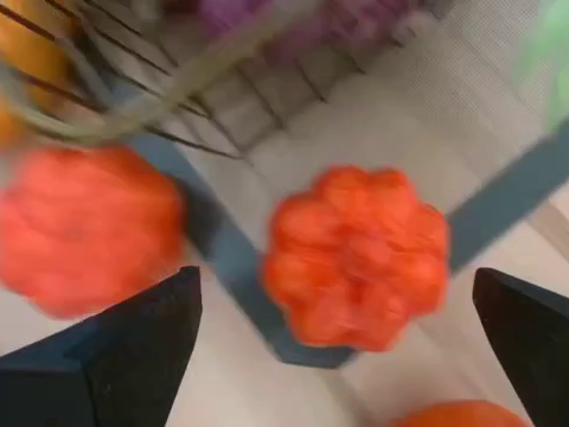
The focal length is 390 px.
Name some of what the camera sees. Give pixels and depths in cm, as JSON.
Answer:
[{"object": "orange pumpkin", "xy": [355, 256], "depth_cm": 14.3}]

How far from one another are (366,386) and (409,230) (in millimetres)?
92

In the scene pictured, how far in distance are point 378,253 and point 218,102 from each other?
0.412ft

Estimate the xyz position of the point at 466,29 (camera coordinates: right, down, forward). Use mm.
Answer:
(100, -101, 205)

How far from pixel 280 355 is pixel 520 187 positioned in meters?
0.152

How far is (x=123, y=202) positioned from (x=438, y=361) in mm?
164

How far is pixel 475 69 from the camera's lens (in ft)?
0.662

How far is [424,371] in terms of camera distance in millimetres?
187

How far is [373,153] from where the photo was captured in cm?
20.2

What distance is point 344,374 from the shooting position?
0.628ft

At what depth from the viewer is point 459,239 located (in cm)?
19.3

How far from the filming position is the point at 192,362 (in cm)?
20.0

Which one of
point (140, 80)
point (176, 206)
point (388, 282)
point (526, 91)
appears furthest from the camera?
point (140, 80)

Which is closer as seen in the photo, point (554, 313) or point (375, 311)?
point (554, 313)

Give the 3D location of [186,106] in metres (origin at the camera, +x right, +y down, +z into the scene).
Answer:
(-0.054, -0.059, 0.216)

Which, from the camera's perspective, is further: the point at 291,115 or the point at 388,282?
the point at 291,115

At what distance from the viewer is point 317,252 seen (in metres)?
0.145

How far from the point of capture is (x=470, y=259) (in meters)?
0.191
